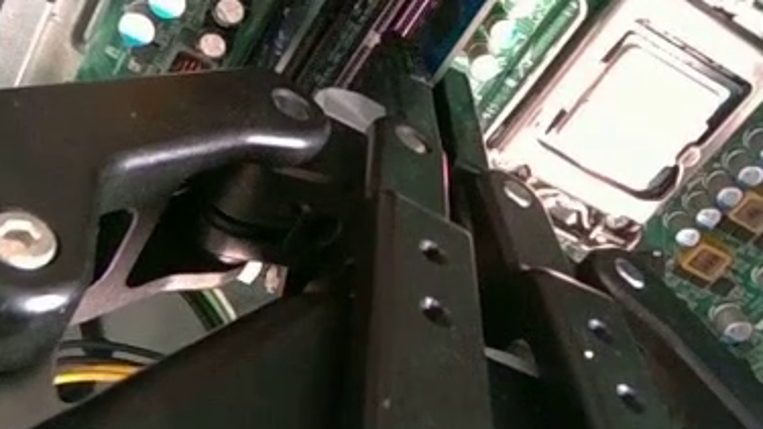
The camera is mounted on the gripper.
[request] How far off is the processor socket from whoever took this picture?
1: 13cm 2: 19cm
[reply] 2: 19cm
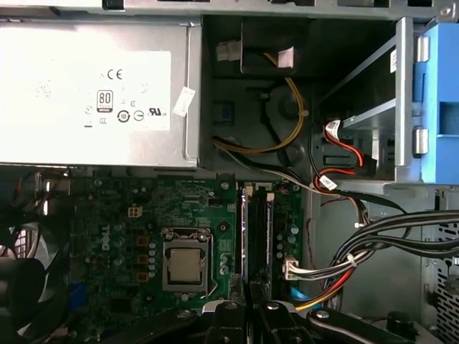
[request] How far off is the CPU socket from whoever took this picture?
1: 14cm 2: 29cm 3: 119cm 4: 58cm
[reply] 2: 29cm
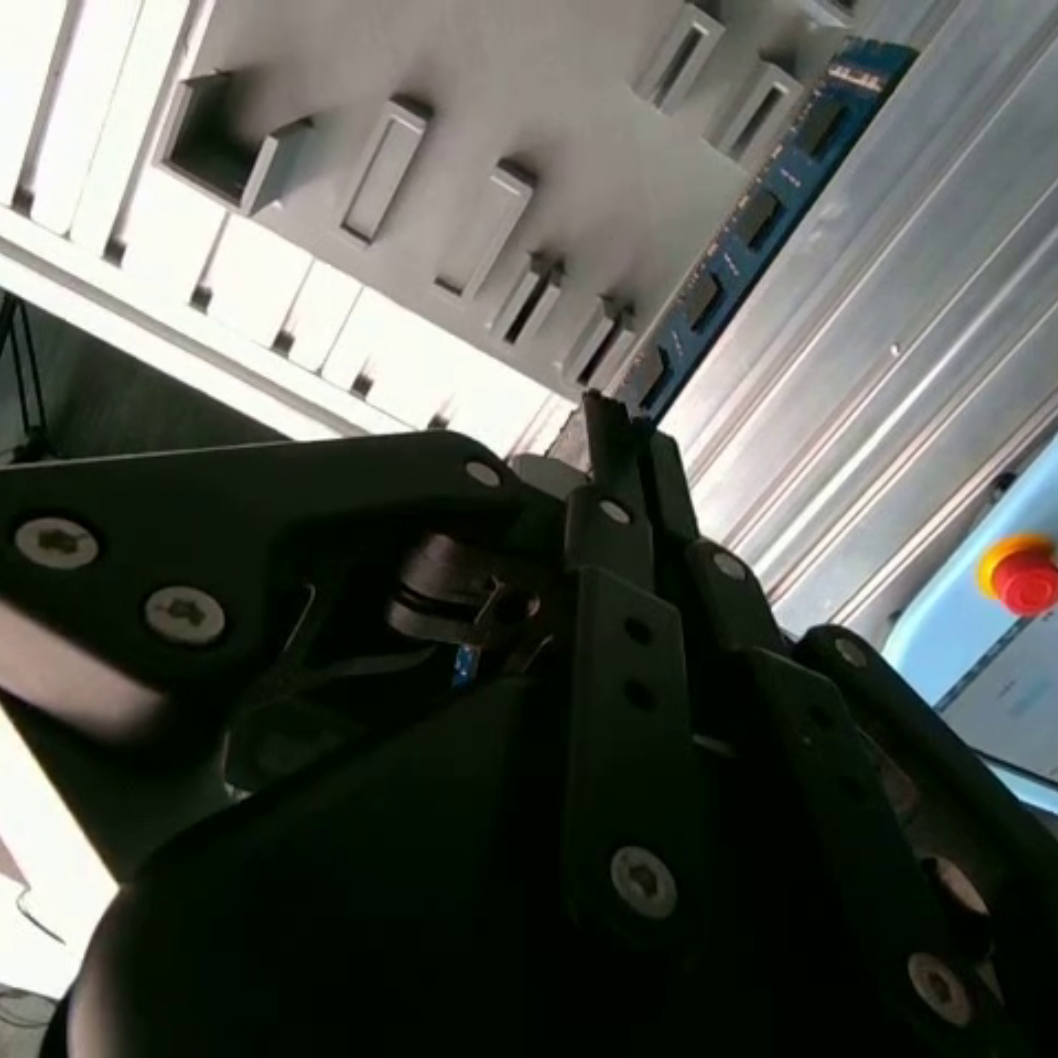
[request] How far off is the red button from whoever took this picture?
1: 39cm 2: 20cm 3: 74cm
[reply] 1: 39cm
